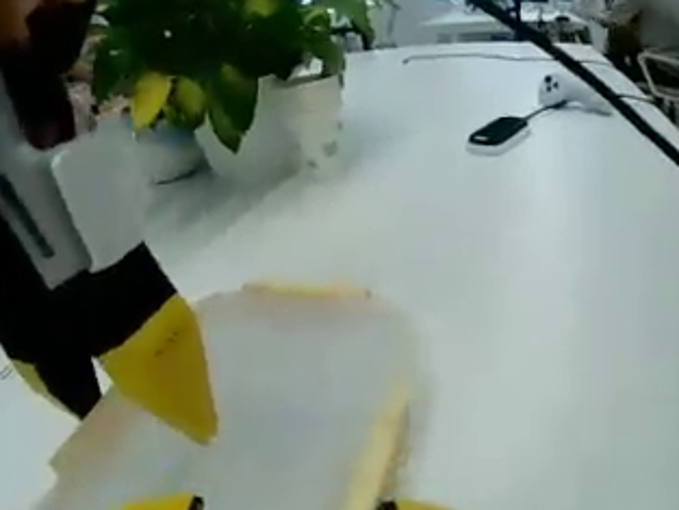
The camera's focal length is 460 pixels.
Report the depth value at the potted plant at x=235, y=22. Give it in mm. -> 405
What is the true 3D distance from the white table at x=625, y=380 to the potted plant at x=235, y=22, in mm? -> 438
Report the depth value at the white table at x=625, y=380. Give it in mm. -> 204
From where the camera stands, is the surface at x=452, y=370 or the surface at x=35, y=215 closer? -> surface at x=35, y=215
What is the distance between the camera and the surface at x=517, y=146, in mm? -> 516
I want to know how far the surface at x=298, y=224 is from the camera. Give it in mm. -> 429
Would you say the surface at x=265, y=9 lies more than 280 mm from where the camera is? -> Yes.
